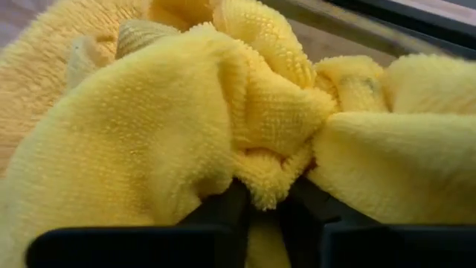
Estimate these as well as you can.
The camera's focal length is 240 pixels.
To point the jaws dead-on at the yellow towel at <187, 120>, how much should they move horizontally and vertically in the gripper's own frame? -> left by 1.0 inches; up by 1.4 inches
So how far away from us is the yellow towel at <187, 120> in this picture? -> ~2.7 inches
